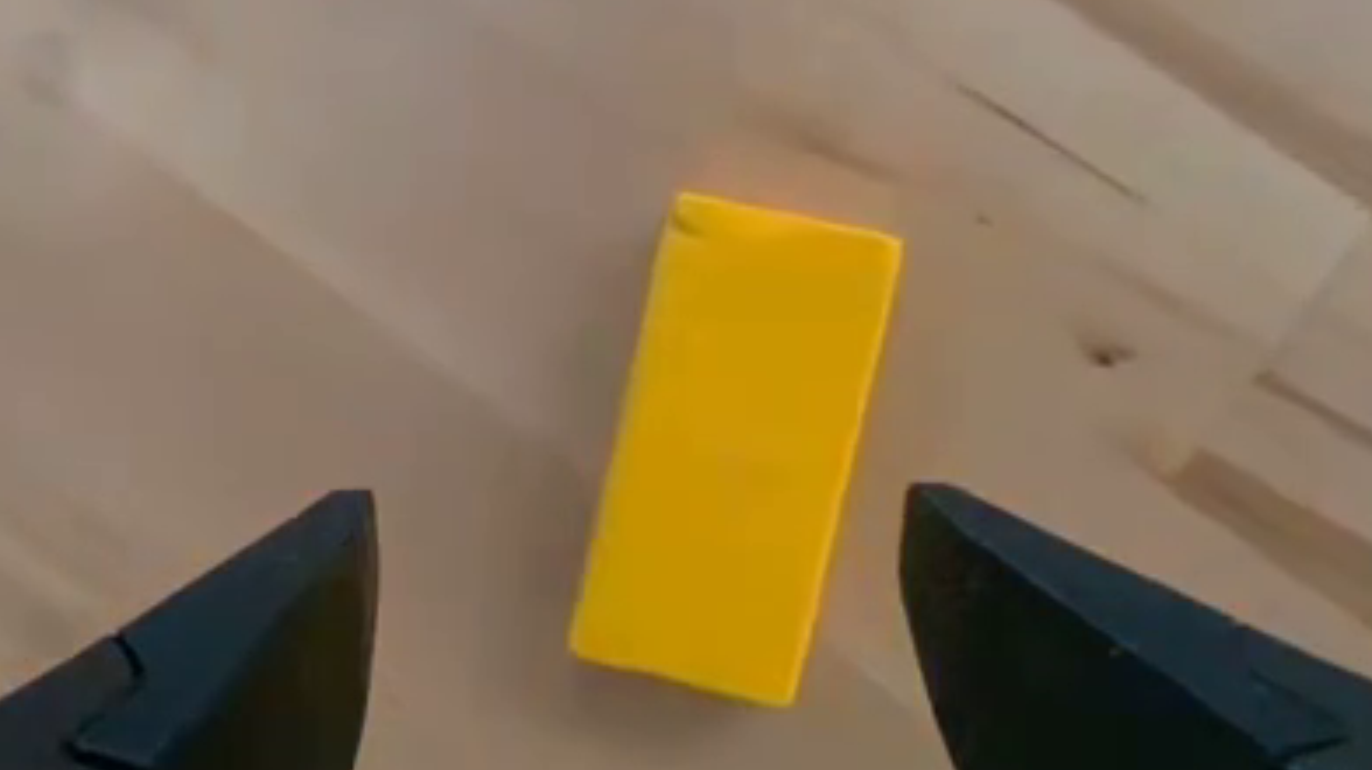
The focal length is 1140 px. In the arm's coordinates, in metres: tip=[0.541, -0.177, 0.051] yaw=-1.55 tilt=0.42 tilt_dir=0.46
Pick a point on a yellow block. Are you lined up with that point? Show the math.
Yellow block: pixel (775, 281)
Where the gripper would land: (680, 490)
Error right in the image: about 0.012 m
Error up in the image: about 0.026 m
Image right, in the arm's axes = (cos(yaw), sin(yaw)) = (cos(-1.55), sin(-1.55)) = (0.021, -1.000)
Image up, in the arm's axes = (-sin(yaw), cos(yaw)) = (1.000, 0.021)
Move = error right * image right + error up * image up = 0.012 * (0.021, -1.000) + 0.026 * (1.000, 0.021) = (0.026, -0.011) m
Target = tip + move = (0.541, -0.177) + (0.026, -0.011) = (0.567, -0.188) m
Length of the move = sqrt(0.026^2 + (-0.011)^2) = 0.028 m
Lined up (within 0.02 m)? 0.028 >= 0.02, so no
